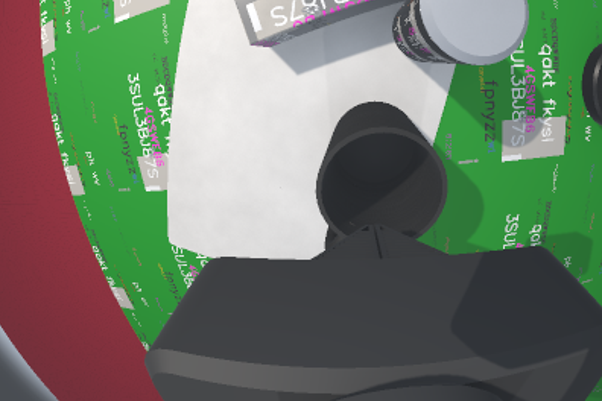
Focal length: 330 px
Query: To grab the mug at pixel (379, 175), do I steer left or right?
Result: Pretty sure it's right.
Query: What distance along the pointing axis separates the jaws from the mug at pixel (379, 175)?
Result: 129 mm.
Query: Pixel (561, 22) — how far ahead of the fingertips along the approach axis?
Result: Looks like 124 mm.
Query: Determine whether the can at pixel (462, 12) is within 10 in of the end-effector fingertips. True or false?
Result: True.
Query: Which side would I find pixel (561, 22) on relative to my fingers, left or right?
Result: That's right.
